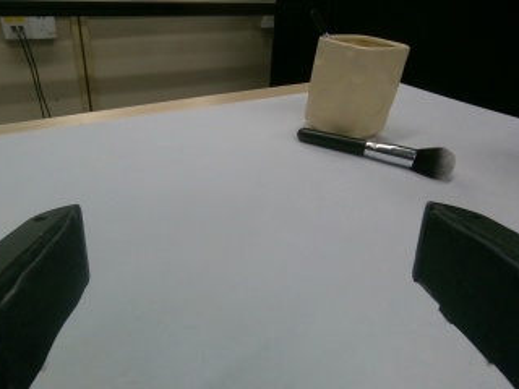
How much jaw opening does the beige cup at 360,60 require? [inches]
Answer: 3.8 in
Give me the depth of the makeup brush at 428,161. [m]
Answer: I'd say 0.360 m.
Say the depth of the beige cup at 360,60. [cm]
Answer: The camera is 37.1 cm from the beige cup at 360,60.
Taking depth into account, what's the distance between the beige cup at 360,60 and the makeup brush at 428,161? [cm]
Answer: My estimate is 12.7 cm.
